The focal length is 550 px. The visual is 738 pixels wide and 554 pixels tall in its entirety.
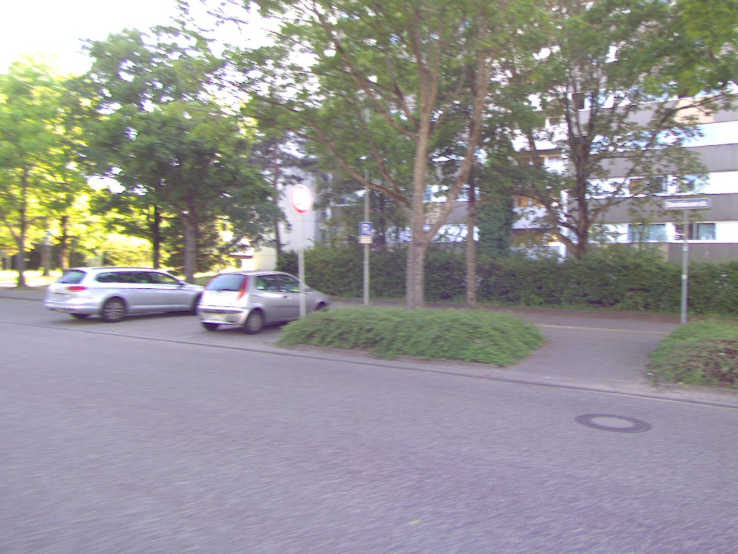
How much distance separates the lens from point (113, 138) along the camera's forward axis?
1982cm

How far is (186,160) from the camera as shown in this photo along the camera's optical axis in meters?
21.2

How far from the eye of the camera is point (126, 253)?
131 ft

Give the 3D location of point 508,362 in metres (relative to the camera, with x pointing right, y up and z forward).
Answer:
(2.36, -1.39, 9.06)

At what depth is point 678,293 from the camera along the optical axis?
53.0 feet

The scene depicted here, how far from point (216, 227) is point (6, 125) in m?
26.0

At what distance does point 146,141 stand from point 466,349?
14.0 metres

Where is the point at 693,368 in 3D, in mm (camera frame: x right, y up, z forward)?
(4733, -1291, 7599)

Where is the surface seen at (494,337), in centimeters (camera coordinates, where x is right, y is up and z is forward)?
(223, -103, 957)

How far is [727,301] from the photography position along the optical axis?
15535 mm

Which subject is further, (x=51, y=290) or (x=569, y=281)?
(x=569, y=281)

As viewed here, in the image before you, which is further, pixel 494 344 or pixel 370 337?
pixel 370 337

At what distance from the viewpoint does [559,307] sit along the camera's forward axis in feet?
57.7

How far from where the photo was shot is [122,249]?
39394 mm

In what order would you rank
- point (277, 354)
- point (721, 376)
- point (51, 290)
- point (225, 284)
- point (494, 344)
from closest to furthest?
point (721, 376) < point (494, 344) < point (277, 354) < point (225, 284) < point (51, 290)

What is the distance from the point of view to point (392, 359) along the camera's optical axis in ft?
31.9

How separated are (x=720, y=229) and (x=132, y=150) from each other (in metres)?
31.8

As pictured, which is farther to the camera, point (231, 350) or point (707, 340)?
point (231, 350)

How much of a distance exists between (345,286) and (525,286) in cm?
756

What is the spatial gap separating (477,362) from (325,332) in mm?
3306

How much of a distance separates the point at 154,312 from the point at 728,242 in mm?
31511

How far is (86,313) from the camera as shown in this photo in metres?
16.6

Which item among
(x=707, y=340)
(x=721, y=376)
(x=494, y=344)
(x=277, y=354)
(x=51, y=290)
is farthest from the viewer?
(x=51, y=290)
